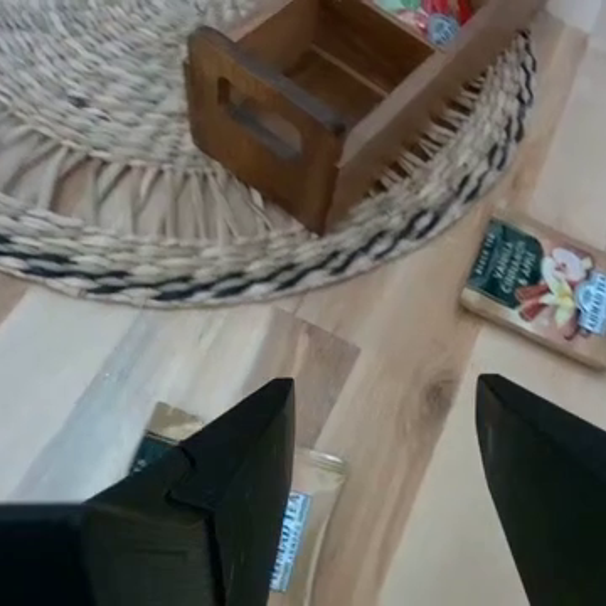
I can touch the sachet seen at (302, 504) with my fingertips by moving 24 millimetres left, 79 millimetres down and 65 millimetres forward.
